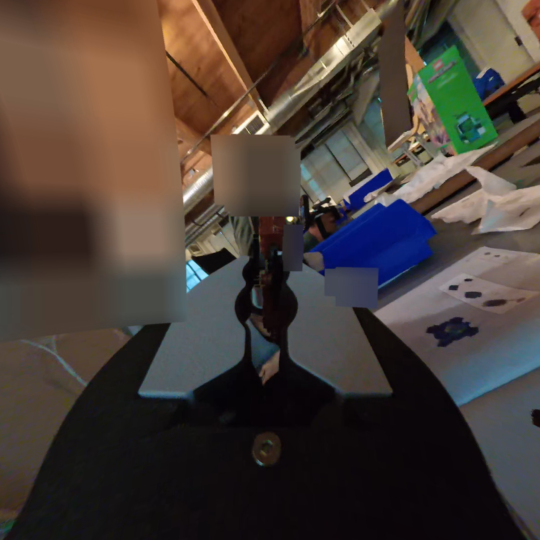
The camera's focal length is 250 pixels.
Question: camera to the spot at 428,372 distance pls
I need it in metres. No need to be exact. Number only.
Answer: 0.07

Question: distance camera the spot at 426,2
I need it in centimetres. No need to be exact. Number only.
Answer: 410

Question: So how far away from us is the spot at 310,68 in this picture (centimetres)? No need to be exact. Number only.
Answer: 419

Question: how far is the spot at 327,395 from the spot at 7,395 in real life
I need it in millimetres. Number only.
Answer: 223

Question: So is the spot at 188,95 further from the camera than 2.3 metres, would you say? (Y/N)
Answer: Y.

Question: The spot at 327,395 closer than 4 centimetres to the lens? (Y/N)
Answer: N.

